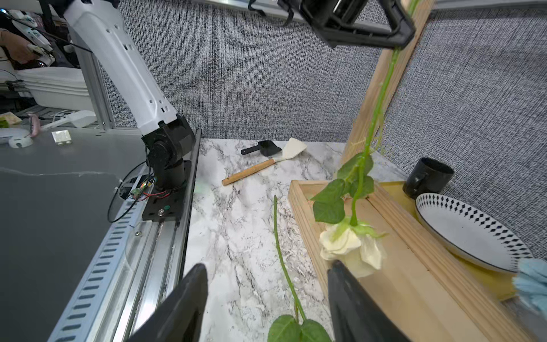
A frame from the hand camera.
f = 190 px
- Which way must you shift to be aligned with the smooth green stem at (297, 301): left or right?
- Right
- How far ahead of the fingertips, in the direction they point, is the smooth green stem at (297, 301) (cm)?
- 11.5 centimetres
